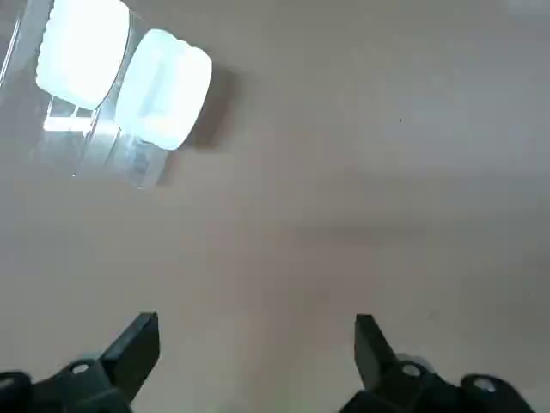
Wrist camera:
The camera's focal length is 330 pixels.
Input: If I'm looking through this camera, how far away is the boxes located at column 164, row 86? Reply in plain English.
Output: It's about 479 mm away.
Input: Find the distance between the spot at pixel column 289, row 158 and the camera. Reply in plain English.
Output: Close to 608 mm.
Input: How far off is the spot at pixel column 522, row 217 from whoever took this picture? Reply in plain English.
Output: Close to 638 mm.
